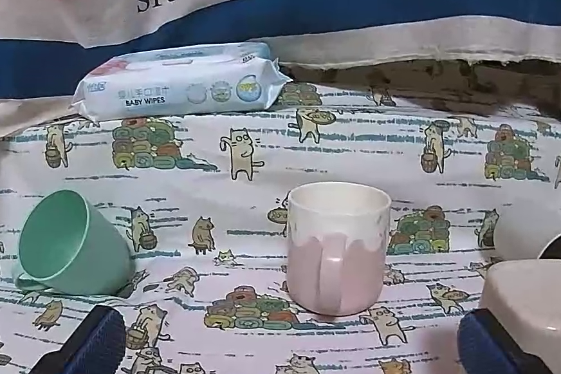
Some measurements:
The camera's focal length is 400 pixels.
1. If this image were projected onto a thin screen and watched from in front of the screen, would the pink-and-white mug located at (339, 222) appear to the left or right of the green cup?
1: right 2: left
1
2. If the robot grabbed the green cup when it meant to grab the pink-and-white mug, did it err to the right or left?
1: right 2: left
2
